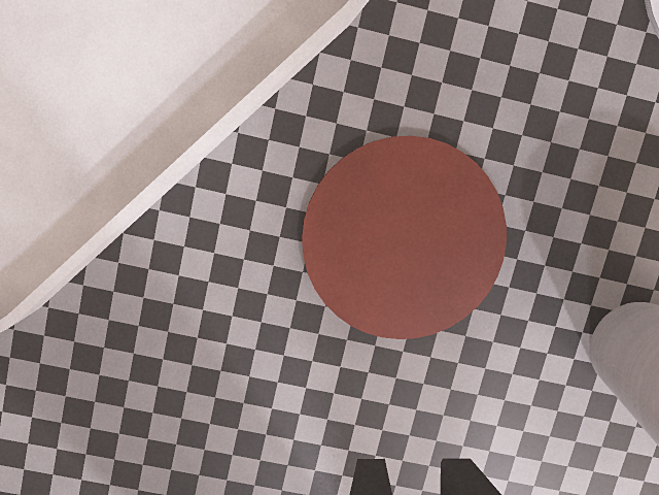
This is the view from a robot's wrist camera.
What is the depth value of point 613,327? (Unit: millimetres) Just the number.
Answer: 270
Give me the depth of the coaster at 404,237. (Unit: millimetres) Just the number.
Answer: 268
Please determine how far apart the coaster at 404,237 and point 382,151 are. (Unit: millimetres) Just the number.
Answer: 42
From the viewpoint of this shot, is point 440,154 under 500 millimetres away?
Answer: yes
